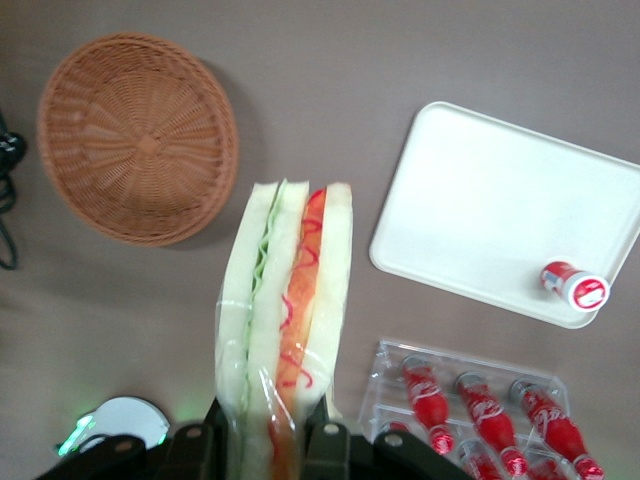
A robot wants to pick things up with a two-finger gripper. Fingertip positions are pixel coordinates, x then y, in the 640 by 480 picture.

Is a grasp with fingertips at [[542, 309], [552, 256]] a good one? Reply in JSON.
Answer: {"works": false, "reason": "misses"}

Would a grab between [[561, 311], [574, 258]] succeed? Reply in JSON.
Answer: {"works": true}

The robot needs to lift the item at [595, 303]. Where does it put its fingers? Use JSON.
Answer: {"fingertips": [[560, 307], [592, 265]]}

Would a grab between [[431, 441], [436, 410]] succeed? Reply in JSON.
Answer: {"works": true}

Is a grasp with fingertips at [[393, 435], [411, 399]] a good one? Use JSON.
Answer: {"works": false, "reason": "misses"}

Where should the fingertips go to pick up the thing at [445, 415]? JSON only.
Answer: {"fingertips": [[415, 427], [462, 427]]}

